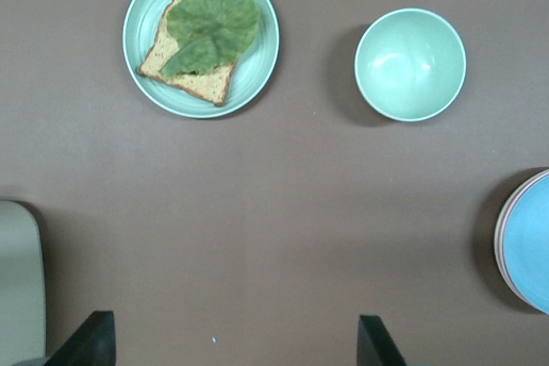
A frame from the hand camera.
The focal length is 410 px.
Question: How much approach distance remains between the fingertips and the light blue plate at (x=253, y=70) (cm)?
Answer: Moving straight along its axis, the tool tip reaches the level of the light blue plate at (x=253, y=70) after 39.1cm.

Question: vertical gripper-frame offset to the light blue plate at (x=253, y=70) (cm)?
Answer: Looking through the wrist camera, the vertical separation between the gripper's forward line and the light blue plate at (x=253, y=70) is 17.3cm up.

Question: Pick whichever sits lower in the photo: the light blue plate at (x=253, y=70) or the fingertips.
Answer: The fingertips are lower in the photo.

